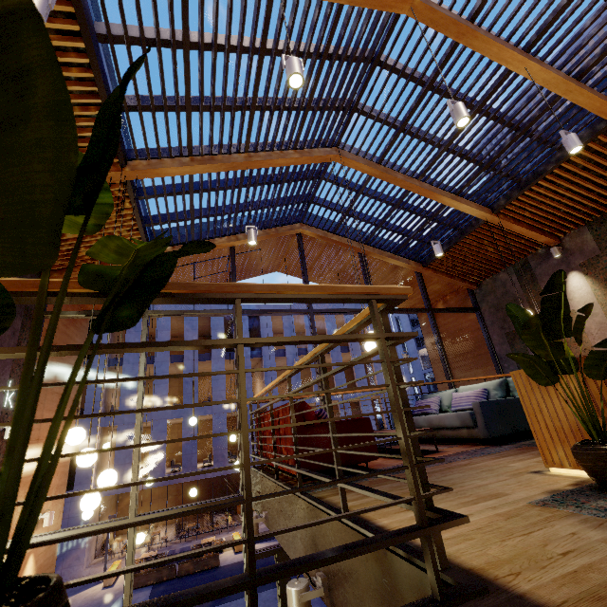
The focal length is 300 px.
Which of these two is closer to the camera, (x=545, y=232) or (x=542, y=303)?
(x=542, y=303)

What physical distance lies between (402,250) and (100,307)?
9.25 metres

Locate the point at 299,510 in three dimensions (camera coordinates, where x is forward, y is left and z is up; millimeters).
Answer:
(2729, 38, -1863)

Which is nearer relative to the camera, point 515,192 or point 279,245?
point 515,192

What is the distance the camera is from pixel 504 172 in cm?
666

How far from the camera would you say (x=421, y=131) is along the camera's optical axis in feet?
20.7

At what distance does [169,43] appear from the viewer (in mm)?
3834

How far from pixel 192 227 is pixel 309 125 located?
3.44 metres

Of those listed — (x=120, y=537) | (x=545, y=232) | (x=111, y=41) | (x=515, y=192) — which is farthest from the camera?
(x=120, y=537)

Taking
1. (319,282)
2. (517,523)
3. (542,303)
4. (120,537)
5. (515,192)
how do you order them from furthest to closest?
(120,537)
(319,282)
(515,192)
(542,303)
(517,523)

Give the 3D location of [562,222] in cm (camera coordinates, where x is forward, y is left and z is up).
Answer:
(741, -633, 198)

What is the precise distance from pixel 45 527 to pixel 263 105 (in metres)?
9.61

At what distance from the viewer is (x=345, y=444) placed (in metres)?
3.56

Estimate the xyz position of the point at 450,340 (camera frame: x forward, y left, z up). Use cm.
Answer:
(1130, -549, -136)

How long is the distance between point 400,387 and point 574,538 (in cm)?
96

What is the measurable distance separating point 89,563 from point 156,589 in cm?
719

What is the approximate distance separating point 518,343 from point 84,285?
1069cm

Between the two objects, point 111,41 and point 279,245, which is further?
point 279,245

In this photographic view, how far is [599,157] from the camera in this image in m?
5.96

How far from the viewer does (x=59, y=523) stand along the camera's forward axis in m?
7.19

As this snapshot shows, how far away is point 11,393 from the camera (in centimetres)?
536

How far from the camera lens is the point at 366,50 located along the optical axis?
16.1ft

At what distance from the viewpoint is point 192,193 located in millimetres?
6164
